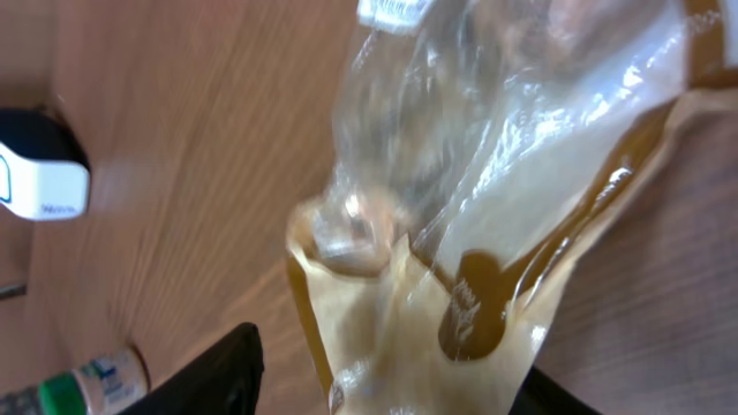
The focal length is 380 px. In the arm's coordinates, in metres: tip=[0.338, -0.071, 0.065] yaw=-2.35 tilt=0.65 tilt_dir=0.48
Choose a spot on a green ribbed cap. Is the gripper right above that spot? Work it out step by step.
Green ribbed cap: pixel (60, 393)
Spot straight below the gripper: (470, 259)
Offset right in the image ~ -0.384 m
Offset up in the image ~ -0.218 m
Image right, in the arm's axes = (cos(yaw), sin(yaw)) = (cos(-2.35), sin(-2.35)) = (-0.703, -0.711)
Image up, in the arm's axes = (-sin(yaw), cos(yaw)) = (0.711, -0.703)
Move = offset right * image right + offset up * image up = -0.384 * (-0.703, -0.711) + (-0.218) * (0.711, -0.703) = (0.115, 0.426) m
New position = tip + move = (0.338, -0.071) + (0.115, 0.426) = (0.453, 0.355) m
Length of the move = sqrt(0.115**2 + 0.426**2) = 0.441 m
Lined up (within 0.02 m)? 0.441 >= 0.02, so no
